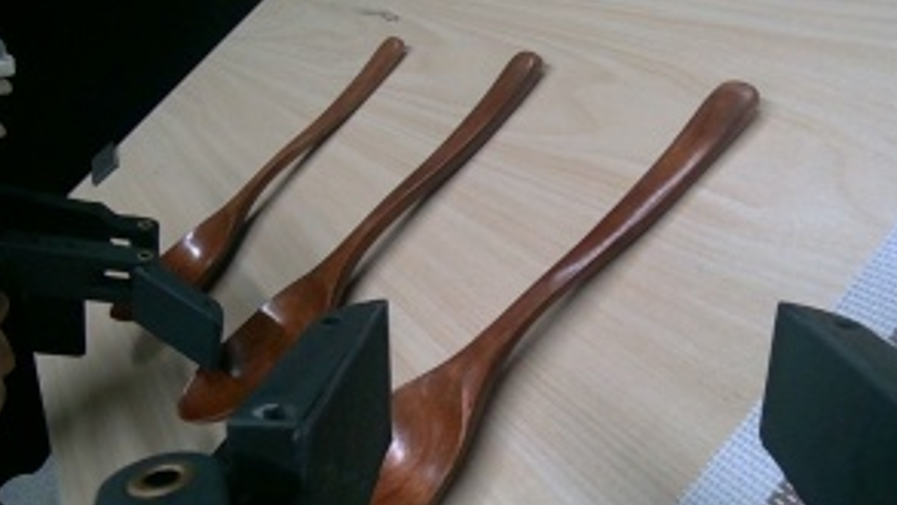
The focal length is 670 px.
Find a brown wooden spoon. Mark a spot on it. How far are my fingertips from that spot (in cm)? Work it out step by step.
Where the fingertips would meet: at (565, 335), depth ≈ 11.2 cm
Brown wooden spoon: at (218, 387), depth ≈ 22.4 cm
Ahead = object depth - fingertip depth = 22.4 - 11.2 = 11.2 cm
Right of the fingertips ≈ -10.8 cm
Down from the fingertips ≈ 2.4 cm
Distance = √(ahead² + right² + down²) = √(11.2² + (-10.8)² + 2.4²) = 15.7 cm
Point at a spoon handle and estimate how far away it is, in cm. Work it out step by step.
Pixel: (724, 114)
Opposite edges: (484, 364), (752, 86)
Apparent size = √((752 - 484)² + (364 - 86)²) = 386 px
Actual size ≈ 11.0 cm
Depth = focal length · actual size / apparent size = 670 · 11.0 / 386 = 19.1 cm
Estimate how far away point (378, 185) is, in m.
0.273
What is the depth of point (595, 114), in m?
0.230
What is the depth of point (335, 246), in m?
0.265
